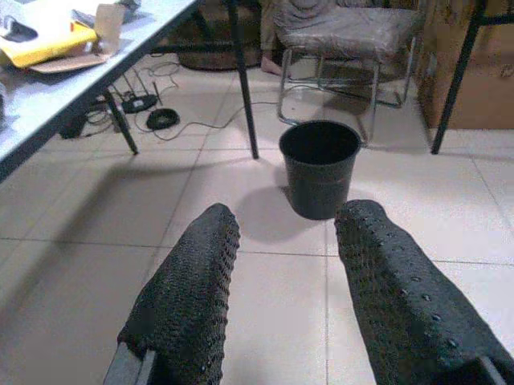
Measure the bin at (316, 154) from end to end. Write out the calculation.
Physical size ≈ 31.0 cm
Endpoints: (301, 215), (326, 120)
Apparent size = √((326 − 301)² + (215 − 120)²) = 98 px
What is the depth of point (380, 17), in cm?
120.2
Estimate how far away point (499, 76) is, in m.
1.13
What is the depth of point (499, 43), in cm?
105.8
